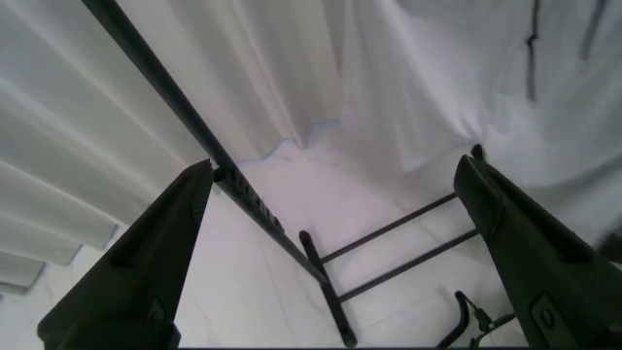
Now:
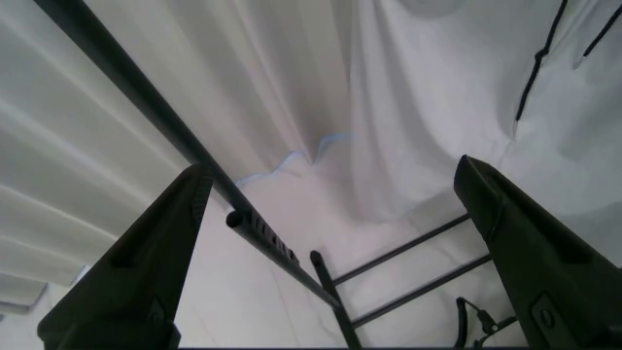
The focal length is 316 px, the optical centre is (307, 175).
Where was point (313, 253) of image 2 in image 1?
[302, 233]
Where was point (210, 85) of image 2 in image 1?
[203, 69]
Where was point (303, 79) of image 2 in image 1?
[294, 65]
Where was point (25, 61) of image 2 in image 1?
[25, 41]
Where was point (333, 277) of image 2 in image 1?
[321, 256]
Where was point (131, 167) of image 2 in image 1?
[127, 149]
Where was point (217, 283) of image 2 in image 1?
[210, 262]
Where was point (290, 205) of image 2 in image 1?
[281, 189]
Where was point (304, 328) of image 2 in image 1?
[293, 303]
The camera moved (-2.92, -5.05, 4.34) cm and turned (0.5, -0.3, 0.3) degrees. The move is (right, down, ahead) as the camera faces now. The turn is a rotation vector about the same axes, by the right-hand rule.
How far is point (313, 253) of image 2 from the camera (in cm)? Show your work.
Same point in image 1: (302, 233)
Lens distortion: small
With the camera's turn undone = (302, 233) rotated by (-0.5, 0.3, -0.3) degrees = (304, 236)
Shift in y = 236 − 253 = -17 px
Pixels from centre = 236 − 175 = 61 px
Depth = (focal length × move down − pixels from centre × move ahead) / shift = (316 × (-5.05) − 61 × 4.34) / (-17) = (-1595.8 − 264.74) / (-17) = -1860.54 / (-17) = 109.4 cm
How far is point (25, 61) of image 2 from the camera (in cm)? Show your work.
Same point in image 1: (25, 41)
Lens distortion: small
With the camera's turn undone = (25, 41) rotated by (-0.5, 0.3, -0.3) degrees = (28, 46)
Shift in y = 46 − 61 = -15 px
Pixels from centre = 46 − 175 = -129 px
Depth = (focal length × move down − pixels from centre × move ahead) / shift = (316 × (-5.05) − (-129) × 4.34) / (-15) = (-1595.8 − (-559.86)) / (-15) = -1035.94 / (-15) = 69.1 cm
